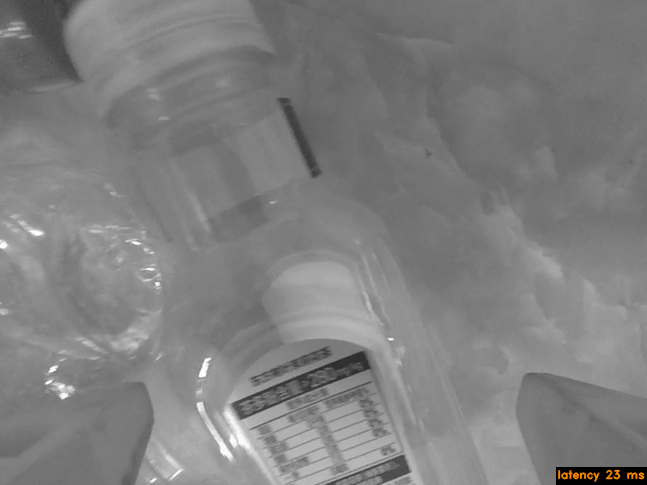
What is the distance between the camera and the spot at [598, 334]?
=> 142 millimetres
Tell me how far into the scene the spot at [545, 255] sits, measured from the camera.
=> 133 millimetres
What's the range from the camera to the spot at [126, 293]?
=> 131 millimetres
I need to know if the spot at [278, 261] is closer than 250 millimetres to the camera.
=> yep
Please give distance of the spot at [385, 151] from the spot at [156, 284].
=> 87 millimetres
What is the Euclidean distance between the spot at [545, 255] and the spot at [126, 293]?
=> 142 millimetres
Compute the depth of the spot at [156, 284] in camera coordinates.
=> 131 millimetres
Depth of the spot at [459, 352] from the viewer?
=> 142 millimetres
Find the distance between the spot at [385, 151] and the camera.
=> 123 millimetres
